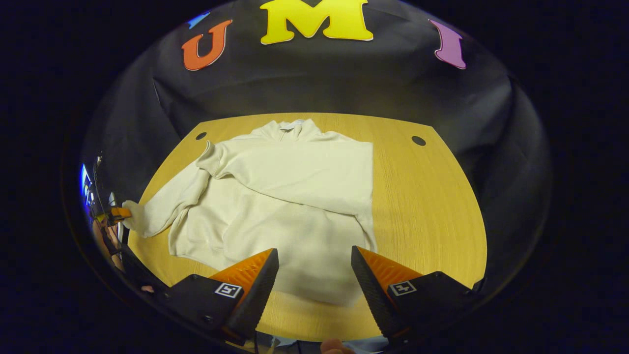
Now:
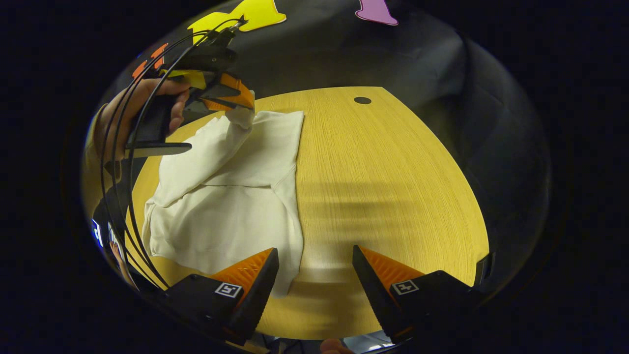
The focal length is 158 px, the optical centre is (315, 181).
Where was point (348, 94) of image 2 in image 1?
[406, 131]
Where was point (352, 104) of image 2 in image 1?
[410, 144]
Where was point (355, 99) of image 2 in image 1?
[412, 138]
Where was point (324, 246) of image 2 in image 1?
hidden
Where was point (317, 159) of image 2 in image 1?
[387, 194]
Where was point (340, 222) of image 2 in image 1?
[402, 251]
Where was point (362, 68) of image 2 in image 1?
[421, 107]
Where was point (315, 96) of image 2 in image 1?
[377, 125]
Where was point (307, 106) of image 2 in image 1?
[373, 136]
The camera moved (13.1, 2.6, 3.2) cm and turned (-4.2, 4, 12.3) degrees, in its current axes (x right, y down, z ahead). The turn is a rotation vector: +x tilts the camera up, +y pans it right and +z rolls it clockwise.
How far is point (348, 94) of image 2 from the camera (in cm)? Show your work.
Match in image 1: (406, 131)
Lens distortion: too large to triangulate
Depth ≈ 45.8 cm
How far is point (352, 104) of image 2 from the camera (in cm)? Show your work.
Match in image 1: (410, 144)
Lens distortion: too large to triangulate
Depth ≈ 40.9 cm
